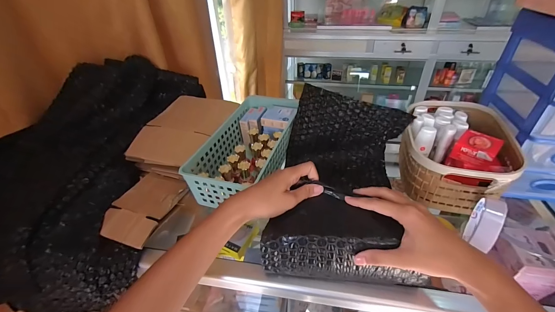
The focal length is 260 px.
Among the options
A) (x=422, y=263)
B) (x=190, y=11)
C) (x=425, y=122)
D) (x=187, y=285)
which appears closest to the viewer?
(x=422, y=263)

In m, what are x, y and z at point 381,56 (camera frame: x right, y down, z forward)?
(0.644, -0.614, 1.565)

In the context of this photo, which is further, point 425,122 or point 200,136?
point 200,136

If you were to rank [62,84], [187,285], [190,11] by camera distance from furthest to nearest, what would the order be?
[190,11] → [62,84] → [187,285]

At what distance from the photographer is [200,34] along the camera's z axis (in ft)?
2.495

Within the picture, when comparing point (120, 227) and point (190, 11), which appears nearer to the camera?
point (120, 227)

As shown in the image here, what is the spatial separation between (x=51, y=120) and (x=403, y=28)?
6.075 feet

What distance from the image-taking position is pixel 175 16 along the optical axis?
0.673 metres

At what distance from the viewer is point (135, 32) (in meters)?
0.594

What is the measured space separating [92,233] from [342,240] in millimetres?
382

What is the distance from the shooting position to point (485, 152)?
0.403m

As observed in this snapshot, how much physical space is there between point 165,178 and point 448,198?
1.651 feet

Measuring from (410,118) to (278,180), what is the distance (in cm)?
26.2

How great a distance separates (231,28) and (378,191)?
1031 millimetres

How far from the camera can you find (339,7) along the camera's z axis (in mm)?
1831

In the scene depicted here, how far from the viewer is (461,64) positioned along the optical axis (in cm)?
148.8

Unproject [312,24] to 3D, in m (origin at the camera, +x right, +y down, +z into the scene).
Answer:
(0.240, -0.895, 1.732)

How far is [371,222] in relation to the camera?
0.321m

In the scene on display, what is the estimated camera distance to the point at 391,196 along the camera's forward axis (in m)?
0.325

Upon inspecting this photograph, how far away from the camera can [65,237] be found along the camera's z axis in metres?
0.399

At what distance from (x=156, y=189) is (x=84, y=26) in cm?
37.2

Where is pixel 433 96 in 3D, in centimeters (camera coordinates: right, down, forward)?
(108.0, -41.3, 172.9)
